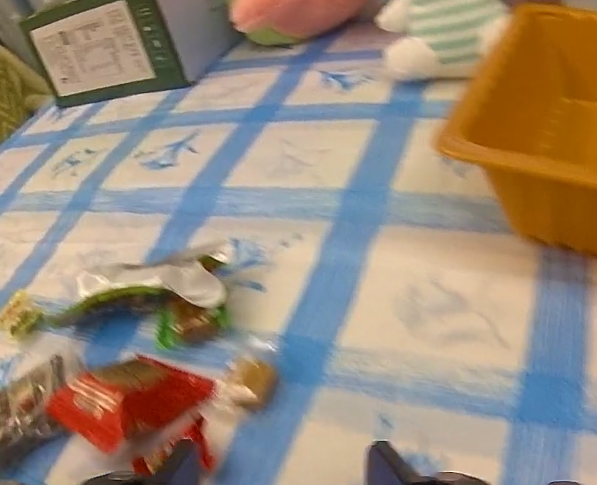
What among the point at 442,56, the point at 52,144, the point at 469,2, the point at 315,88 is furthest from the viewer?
the point at 52,144

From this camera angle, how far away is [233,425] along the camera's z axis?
0.231 metres

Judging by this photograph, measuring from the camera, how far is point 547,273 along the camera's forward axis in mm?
248

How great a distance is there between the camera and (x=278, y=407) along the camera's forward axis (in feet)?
0.765

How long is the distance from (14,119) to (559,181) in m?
1.301

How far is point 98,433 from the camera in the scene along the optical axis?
0.664 ft

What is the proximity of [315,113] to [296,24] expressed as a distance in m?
0.148

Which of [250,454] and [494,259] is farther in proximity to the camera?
[494,259]

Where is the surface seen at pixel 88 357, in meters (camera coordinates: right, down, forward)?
(-0.121, 0.063, 0.288)

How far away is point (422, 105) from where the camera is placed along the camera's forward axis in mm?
389

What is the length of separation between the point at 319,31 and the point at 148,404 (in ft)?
1.437

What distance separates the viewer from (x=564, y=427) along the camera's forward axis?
0.190m

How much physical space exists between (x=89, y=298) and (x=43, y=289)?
9.1 cm

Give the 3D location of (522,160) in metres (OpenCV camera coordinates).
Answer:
(0.093, -0.036, 0.210)

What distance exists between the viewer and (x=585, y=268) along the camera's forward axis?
24.5cm

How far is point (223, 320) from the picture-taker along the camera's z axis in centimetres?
27.4

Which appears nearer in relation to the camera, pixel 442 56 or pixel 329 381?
pixel 329 381

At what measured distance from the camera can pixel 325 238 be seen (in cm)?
30.7

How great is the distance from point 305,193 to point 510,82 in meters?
0.144

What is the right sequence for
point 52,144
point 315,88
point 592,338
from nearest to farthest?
point 592,338 → point 315,88 → point 52,144

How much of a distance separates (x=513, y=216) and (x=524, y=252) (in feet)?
0.070

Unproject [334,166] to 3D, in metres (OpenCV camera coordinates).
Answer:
(0.024, -0.051, 0.355)

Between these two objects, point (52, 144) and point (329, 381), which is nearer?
point (329, 381)
